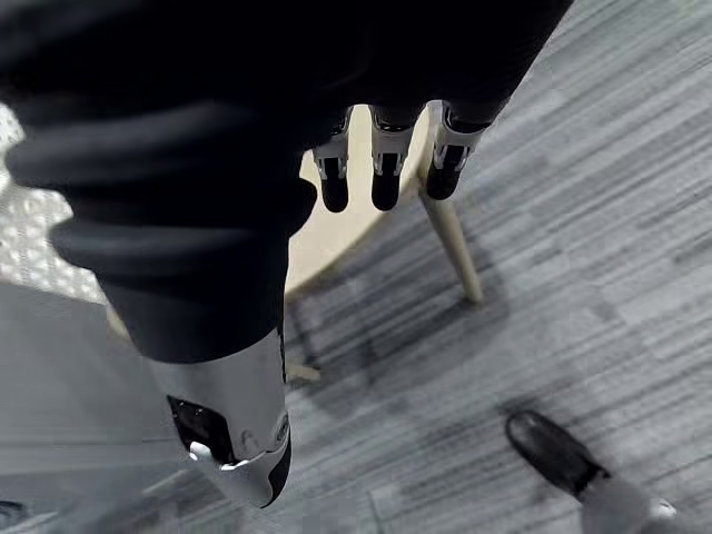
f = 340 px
Q: Less than 38 in from the camera: is that where the spot at (x=692, y=500) is?
A: Yep.
Q: Okay, the spot at (x=640, y=29) versus the spot at (x=503, y=382): which one's closer to the camera?
A: spot at (x=503, y=382)
Q: What's the camera depth reading for the spot at (x=559, y=29) in inches? Number only.
A: 29.8
Q: Compared with the spot at (x=577, y=332), is the spot at (x=579, y=162) closer to the camera?
A: Nope.
Q: What depth would a depth sensor at the camera report for the spot at (x=317, y=265) in inches? Number only.
A: 11.3
Q: Not the pixel distance, the real one: how far is the spot at (x=640, y=29) from the spot at (x=503, y=382) in inches? Number only.
A: 30.3
